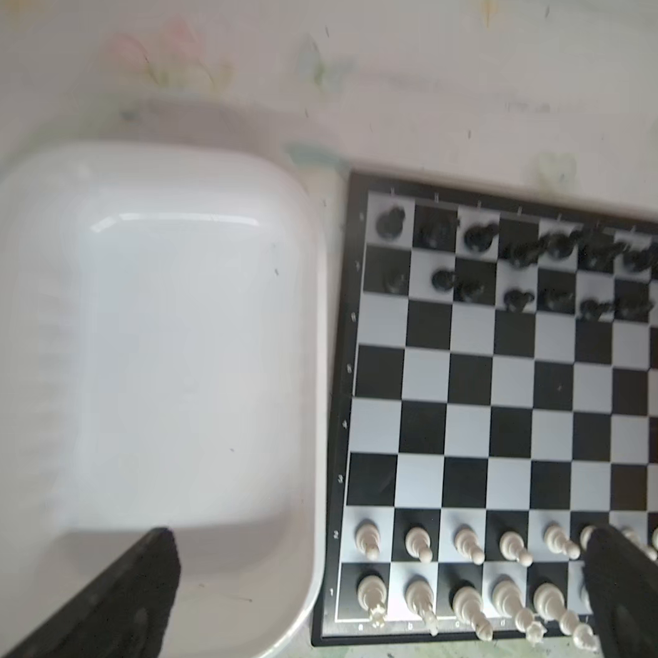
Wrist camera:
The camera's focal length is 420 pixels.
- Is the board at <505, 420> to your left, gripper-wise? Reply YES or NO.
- NO
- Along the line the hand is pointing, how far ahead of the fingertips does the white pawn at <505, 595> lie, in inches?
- Roughly 4.1 in ahead of the tips.
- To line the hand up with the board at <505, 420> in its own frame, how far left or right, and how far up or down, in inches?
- It's 3.4 in to the right and 4.1 in down.
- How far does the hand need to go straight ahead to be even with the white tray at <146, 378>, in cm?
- Estimated 16.0 cm.
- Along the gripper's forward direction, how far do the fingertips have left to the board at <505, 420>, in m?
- 0.169 m along the approach axis.
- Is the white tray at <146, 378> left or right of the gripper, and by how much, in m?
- Approximately 0.146 m to the left.
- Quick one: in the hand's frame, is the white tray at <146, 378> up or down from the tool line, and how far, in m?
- You'd move 0.065 m down.
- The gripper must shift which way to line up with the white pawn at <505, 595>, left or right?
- I'm going with right.
